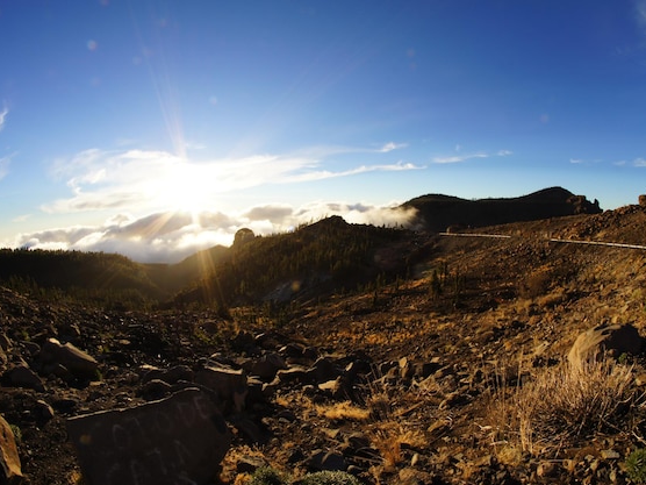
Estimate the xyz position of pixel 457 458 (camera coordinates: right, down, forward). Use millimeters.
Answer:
(2814, 4536, 8855)

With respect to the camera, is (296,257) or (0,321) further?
(296,257)

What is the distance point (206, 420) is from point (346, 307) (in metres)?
30.8

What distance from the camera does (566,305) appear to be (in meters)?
20.5

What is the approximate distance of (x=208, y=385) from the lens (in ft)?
42.8

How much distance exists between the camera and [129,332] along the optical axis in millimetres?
21365

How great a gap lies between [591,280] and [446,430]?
18.1 m

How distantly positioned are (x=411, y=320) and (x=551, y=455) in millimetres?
21815

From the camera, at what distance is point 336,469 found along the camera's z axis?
8906mm

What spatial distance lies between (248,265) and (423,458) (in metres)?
66.7

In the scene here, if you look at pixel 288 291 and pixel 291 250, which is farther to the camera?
pixel 291 250

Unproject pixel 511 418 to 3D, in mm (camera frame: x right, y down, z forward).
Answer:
(3971, 3696, 8845)

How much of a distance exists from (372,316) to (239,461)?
81.8 ft

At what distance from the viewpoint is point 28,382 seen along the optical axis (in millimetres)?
11507

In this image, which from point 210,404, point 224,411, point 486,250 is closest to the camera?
point 210,404

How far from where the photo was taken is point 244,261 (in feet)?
253

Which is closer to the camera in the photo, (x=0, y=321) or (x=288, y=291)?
(x=0, y=321)

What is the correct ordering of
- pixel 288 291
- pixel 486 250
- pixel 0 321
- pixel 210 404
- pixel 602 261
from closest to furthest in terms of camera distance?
pixel 210 404 → pixel 0 321 → pixel 602 261 → pixel 486 250 → pixel 288 291

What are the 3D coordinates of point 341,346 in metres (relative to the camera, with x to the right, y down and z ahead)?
(1.15, 6.59, 27.10)

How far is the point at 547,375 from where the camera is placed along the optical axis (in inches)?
432

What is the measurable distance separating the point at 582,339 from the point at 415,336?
1346cm

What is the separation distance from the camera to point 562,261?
31.0m

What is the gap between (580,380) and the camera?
8.23 metres
